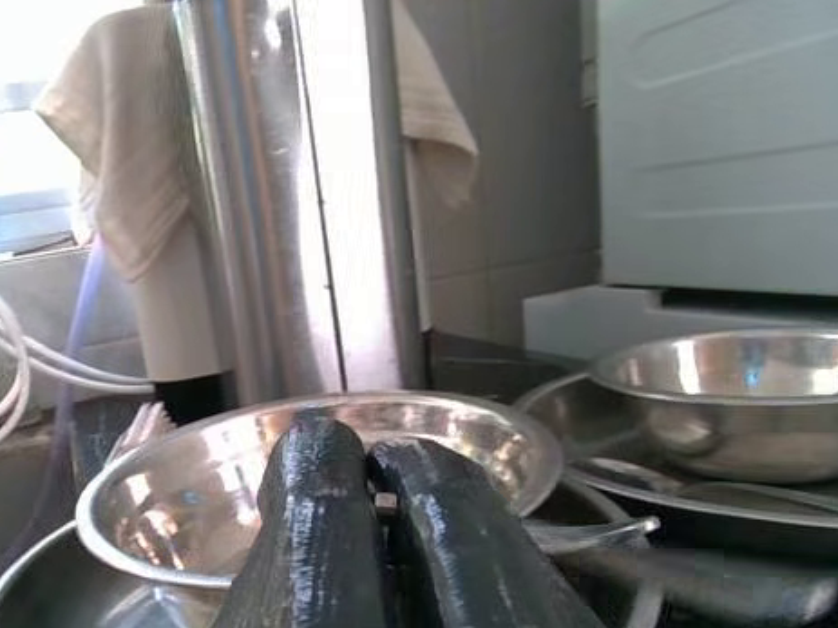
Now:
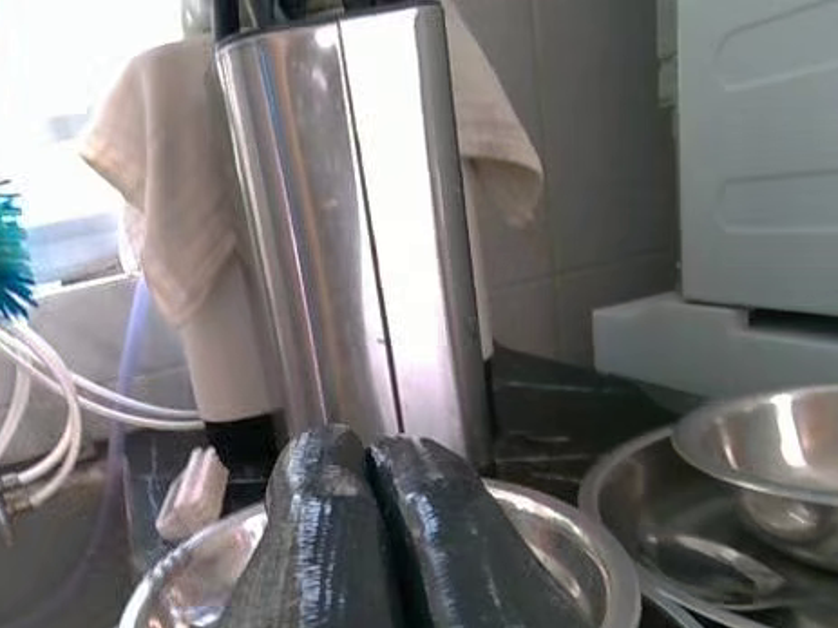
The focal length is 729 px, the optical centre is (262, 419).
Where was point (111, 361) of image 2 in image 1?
[60, 329]
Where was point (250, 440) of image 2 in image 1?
[197, 400]
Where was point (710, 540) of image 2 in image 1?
[620, 460]
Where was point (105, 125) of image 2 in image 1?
[64, 84]
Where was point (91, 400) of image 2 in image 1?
[40, 361]
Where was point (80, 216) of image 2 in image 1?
[34, 190]
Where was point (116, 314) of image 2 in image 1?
[67, 283]
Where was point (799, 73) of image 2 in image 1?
[701, 71]
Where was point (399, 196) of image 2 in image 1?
[344, 150]
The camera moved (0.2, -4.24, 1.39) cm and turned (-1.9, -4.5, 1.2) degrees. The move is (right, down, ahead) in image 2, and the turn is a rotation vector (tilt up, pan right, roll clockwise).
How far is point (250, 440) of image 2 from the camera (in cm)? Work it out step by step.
Same point in image 1: (197, 400)
Lens distortion: small
Corrected for the turn = (197, 400) rotated by (1.9, 4.5, -1.2) degrees = (254, 377)
Disparity in y = 377 - 440 = -63 px
Pixels from centre = 377 - 419 = -42 px
Depth = (focal length × move down - pixels from centre × move ahead) / disparity = (729 × (-4.24) - (-42) × 1.39) / (-63) = (-3090.96 - (-58.38)) / (-63) = -3032.58 / (-63) = 48.1 cm
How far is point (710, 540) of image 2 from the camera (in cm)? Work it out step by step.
Same point in image 1: (620, 460)
Lens distortion: small
Corrected for the turn = (620, 460) rotated by (1.9, 4.5, -1.2) degrees = (694, 429)
Disparity in y = 429 - 540 = -111 px
Pixels from centre = 429 - 419 = 10 px
Depth = (focal length × move down - pixels from centre × move ahead) / disparity = (729 × (-4.24) - 10 × 1.39) / (-111) = (-3090.96 - 13.9) / (-111) = -3104.86 / (-111) = 28.0 cm
